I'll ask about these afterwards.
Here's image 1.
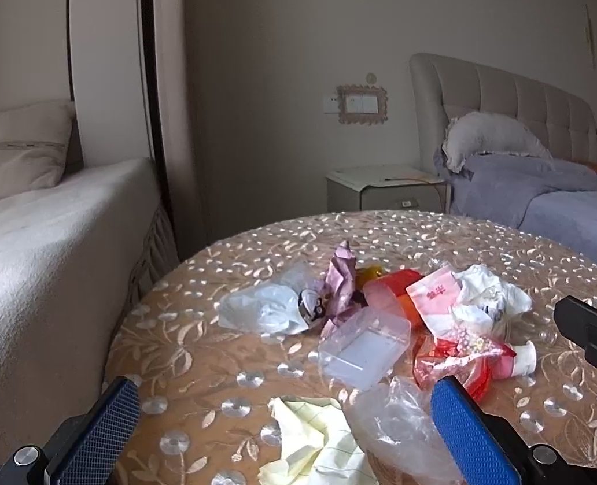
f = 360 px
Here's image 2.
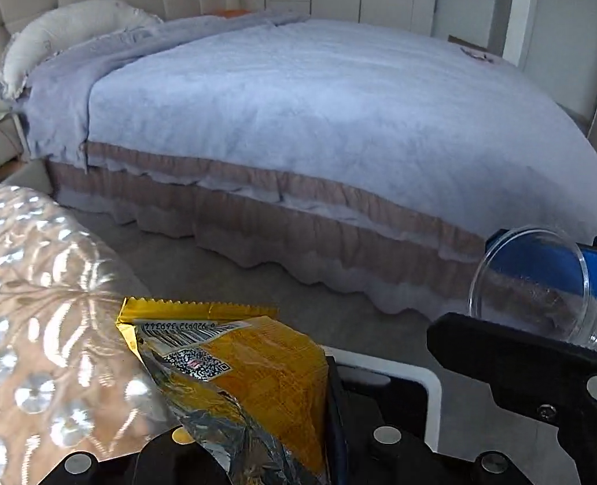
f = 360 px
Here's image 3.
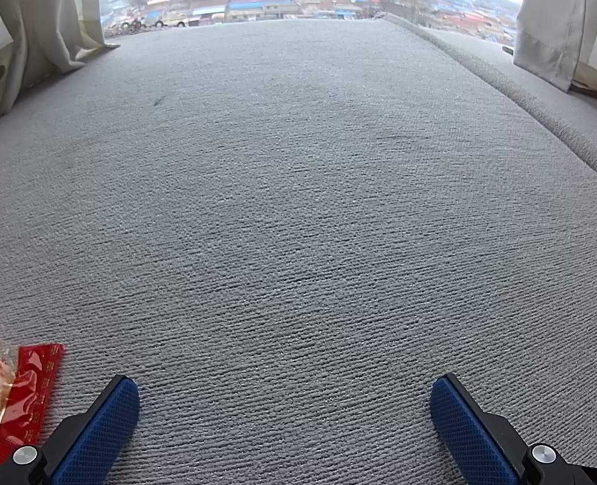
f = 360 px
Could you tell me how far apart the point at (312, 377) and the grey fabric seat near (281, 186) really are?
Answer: 99 millimetres.
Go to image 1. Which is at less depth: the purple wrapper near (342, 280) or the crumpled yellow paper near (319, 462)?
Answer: The crumpled yellow paper.
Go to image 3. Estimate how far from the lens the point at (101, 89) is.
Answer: 291 millimetres.
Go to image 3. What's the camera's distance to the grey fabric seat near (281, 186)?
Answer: 178 millimetres.
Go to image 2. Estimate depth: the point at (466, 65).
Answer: 1064 millimetres.
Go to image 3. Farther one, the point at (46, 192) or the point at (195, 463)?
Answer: The point at (46, 192).
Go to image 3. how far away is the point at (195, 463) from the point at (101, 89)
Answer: 341 millimetres.
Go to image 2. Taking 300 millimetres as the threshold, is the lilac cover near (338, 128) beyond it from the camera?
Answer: Yes.
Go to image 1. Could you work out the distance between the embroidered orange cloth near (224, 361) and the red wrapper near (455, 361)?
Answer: 213 millimetres.
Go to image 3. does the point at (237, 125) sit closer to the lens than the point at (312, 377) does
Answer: No.
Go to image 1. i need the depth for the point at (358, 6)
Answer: 1475 millimetres.
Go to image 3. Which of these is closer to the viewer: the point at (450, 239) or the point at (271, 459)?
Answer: The point at (271, 459).
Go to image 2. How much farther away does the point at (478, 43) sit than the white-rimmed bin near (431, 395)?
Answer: 2797 millimetres.
